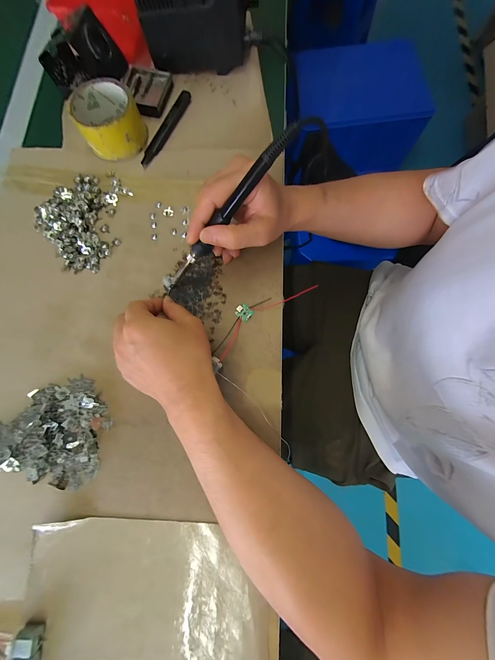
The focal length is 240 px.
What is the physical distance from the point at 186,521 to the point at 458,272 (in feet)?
1.239

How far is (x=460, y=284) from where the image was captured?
0.234 meters

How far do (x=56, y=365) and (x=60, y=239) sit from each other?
169 millimetres

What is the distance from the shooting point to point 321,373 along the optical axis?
441 millimetres

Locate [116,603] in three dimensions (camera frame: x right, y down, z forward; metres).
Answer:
(-0.129, 0.270, 0.236)

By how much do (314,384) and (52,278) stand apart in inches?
17.05

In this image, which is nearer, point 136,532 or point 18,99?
point 136,532

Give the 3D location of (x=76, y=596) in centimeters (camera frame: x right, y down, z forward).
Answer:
(-17.2, 26.9, 24.1)

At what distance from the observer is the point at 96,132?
1.028 ft

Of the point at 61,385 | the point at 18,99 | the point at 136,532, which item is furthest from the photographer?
the point at 18,99

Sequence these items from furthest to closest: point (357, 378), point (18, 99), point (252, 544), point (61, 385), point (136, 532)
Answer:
point (18, 99)
point (357, 378)
point (61, 385)
point (136, 532)
point (252, 544)

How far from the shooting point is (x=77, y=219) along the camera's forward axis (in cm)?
32.1

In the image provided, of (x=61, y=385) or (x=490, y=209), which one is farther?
(x=61, y=385)

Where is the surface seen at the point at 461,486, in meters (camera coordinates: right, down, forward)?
(0.210, 0.154, 0.236)

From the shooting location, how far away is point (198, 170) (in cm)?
34.3

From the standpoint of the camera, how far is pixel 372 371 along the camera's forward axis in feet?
1.149

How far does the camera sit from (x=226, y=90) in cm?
37.7

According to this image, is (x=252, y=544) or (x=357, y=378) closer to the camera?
(x=252, y=544)

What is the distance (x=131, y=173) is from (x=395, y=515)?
1.323 metres

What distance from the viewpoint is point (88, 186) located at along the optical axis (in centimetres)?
34.0

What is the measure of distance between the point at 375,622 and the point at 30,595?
0.326 meters

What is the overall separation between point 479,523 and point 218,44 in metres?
0.652

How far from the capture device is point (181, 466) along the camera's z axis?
0.265 metres
